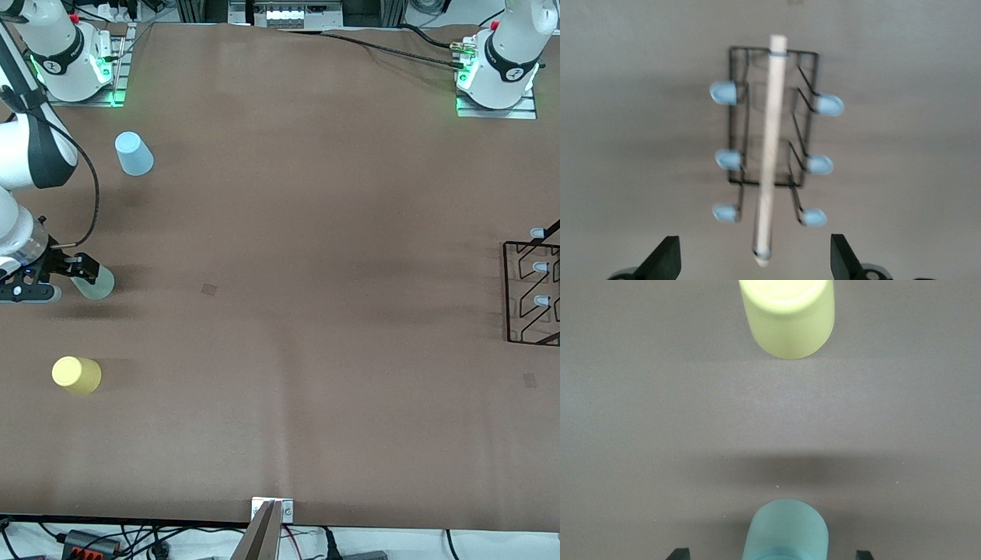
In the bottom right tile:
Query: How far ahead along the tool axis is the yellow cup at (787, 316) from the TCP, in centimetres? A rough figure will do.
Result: 3cm forward.
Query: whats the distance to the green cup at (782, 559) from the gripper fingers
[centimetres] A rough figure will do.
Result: The fingertips are 2cm from the green cup at (782, 559).
